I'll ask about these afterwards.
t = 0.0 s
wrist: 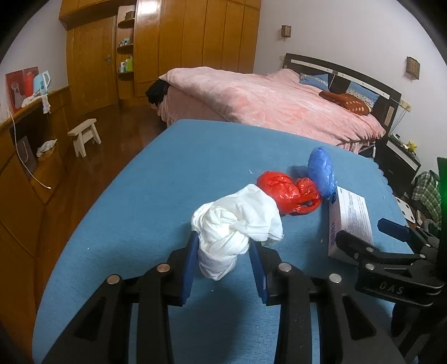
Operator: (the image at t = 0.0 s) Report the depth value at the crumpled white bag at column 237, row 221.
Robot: 0.110 m.
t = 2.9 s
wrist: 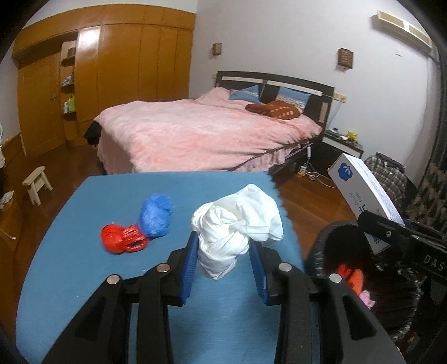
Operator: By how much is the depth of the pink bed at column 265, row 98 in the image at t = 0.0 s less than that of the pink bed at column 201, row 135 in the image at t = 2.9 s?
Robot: 0.185 m.
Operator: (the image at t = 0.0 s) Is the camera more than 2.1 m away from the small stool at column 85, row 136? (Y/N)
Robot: N.
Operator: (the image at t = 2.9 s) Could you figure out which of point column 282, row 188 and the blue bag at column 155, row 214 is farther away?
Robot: Point column 282, row 188.
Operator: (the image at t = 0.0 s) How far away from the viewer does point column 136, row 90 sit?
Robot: 2.129 m.
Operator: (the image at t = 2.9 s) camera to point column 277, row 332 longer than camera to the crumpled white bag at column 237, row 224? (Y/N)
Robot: Y.
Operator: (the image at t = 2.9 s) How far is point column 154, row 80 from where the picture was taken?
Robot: 2.478 m.
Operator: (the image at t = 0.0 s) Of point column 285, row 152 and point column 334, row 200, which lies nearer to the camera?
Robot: Point column 334, row 200.
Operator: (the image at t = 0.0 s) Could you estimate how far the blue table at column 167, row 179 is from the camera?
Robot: 0.236 m.
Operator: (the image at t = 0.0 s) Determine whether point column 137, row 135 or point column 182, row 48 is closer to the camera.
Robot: Point column 137, row 135.
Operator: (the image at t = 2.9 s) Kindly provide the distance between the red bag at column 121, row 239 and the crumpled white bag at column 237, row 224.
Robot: 0.232 m.
